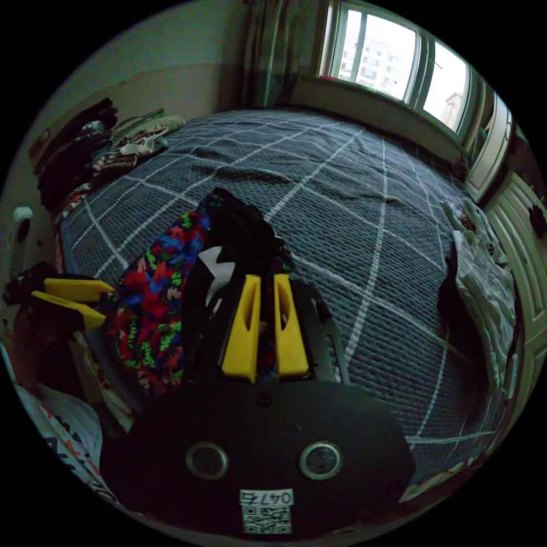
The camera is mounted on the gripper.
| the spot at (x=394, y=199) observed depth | 31.5cm. |
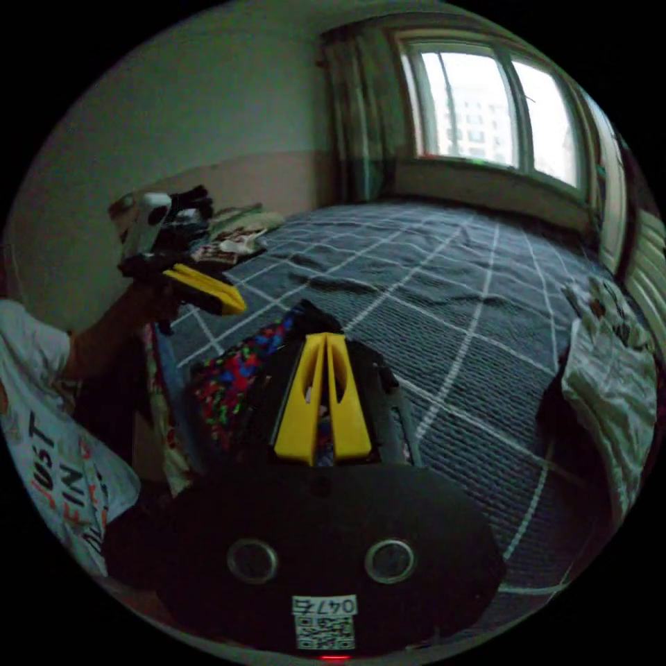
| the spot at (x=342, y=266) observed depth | 50.2cm. |
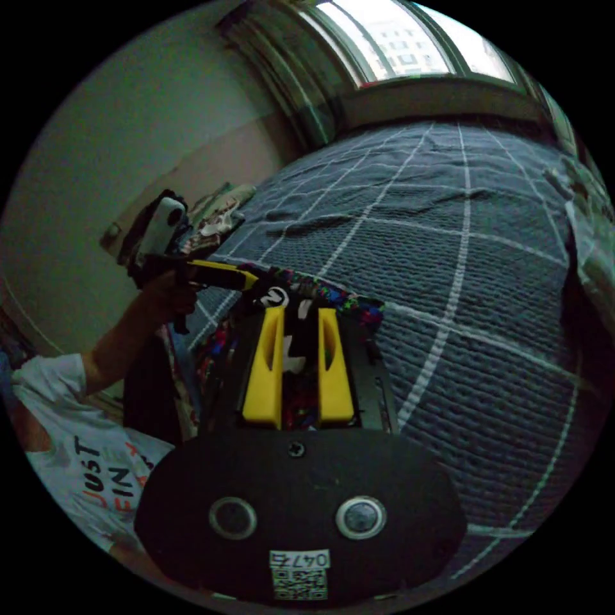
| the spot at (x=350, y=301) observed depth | 19.8cm. |
